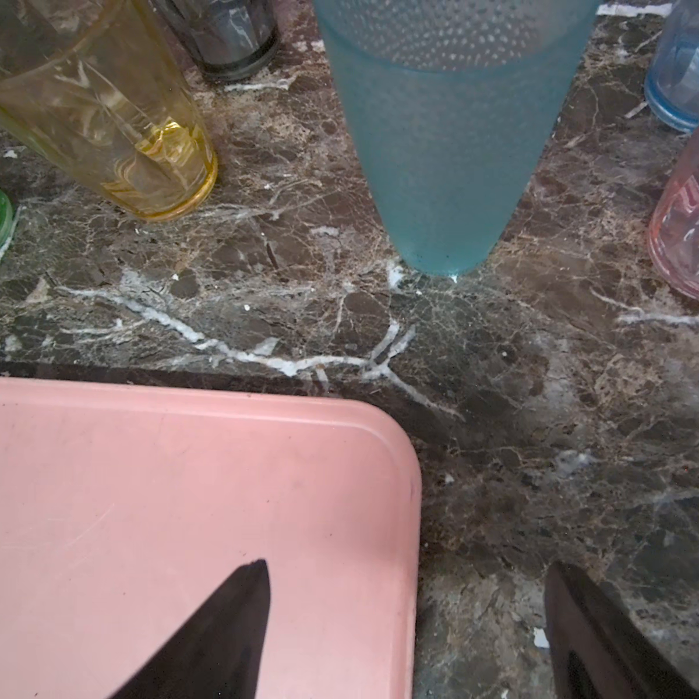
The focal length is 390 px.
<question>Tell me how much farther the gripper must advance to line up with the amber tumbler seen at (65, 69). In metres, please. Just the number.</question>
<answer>0.112</answer>
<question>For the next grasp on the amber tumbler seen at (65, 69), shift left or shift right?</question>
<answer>left</answer>
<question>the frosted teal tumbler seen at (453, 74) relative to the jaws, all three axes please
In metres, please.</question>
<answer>0.013 right, 0.102 up, 0.050 forward</answer>
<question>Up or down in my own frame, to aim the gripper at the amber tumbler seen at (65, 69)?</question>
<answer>up</answer>
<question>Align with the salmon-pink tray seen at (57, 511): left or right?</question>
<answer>left</answer>
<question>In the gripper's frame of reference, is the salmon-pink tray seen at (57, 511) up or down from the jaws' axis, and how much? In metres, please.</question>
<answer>0.054 down</answer>
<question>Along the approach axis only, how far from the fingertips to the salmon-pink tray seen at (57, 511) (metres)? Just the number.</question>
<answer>0.075</answer>
